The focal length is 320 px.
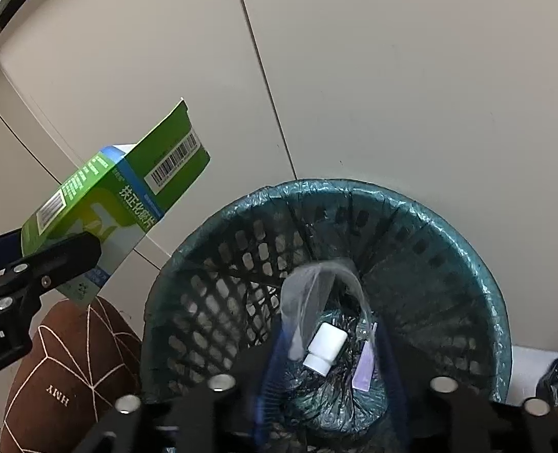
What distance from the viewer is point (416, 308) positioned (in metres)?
0.293

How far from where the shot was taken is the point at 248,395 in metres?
0.075

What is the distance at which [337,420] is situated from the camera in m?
0.370

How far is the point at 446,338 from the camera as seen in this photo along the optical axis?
0.790 ft

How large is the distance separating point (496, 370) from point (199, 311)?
250 millimetres

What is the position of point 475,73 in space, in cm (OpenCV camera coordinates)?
(9.8, -8.3, 12.8)

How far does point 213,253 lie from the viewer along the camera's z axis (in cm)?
27.9

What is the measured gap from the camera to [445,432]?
54mm

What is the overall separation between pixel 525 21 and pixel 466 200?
0.151 meters

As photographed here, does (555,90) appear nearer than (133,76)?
Yes

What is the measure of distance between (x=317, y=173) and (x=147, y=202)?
155mm

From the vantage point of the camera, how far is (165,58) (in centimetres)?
20.7

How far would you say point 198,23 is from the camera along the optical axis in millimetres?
171

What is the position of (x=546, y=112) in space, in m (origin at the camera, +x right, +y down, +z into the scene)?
(0.142, -0.068, 0.118)

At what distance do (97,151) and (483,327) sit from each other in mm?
490

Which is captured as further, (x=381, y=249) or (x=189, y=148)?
(x=381, y=249)

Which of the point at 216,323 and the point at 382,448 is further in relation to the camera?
the point at 216,323

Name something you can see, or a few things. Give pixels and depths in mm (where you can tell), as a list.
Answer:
- white bottle (326, 348): 399 mm
- carton (119, 200): 143 mm
- bin (447, 241): 212 mm
- blurred clear plastic wrapper (318, 287)
- purple strip (365, 369): 389 mm
